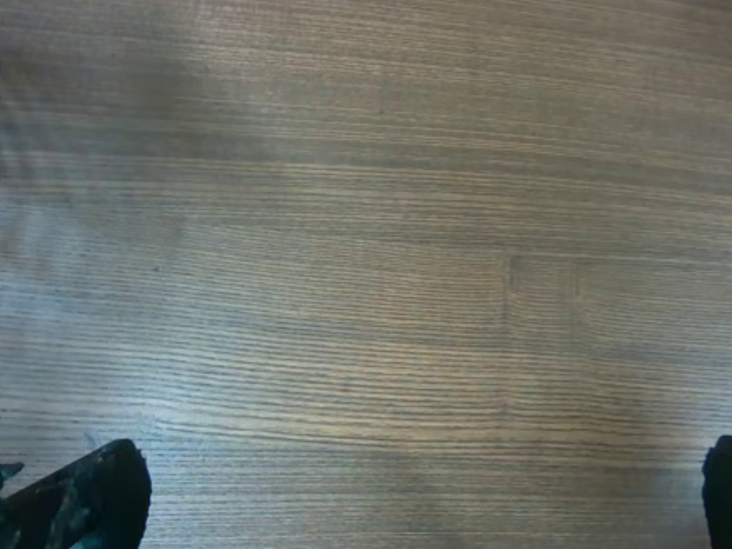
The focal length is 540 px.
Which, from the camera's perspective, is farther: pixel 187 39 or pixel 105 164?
pixel 187 39

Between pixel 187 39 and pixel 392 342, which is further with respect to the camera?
pixel 187 39

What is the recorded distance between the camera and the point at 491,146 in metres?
0.293

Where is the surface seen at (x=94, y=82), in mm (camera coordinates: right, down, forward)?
(-137, -98, 293)

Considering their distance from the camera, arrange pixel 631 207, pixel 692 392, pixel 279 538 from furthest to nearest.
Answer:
pixel 631 207 → pixel 692 392 → pixel 279 538

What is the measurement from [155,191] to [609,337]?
238 millimetres

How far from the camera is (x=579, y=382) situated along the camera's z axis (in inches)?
10.17

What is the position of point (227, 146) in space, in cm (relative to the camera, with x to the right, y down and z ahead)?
(-6.9, -6.5, 28.6)

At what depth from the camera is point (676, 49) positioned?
319 millimetres

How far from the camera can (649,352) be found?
26.4 centimetres

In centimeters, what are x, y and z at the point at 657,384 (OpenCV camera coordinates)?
(14.9, 5.6, 25.9)

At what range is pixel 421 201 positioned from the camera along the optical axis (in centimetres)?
28.2

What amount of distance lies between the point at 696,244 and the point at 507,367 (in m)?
0.132

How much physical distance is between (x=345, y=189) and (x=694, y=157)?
205 mm

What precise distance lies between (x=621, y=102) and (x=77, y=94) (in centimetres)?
29.6

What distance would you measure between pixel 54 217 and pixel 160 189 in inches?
1.92

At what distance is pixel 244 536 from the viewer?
0.235 m

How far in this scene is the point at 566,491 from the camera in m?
0.244

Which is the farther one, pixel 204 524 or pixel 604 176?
pixel 604 176

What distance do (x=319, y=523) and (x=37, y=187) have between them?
205 millimetres

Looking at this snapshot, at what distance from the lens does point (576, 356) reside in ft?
0.858

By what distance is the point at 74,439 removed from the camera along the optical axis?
0.244 m

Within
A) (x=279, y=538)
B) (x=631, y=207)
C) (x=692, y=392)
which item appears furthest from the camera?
(x=631, y=207)
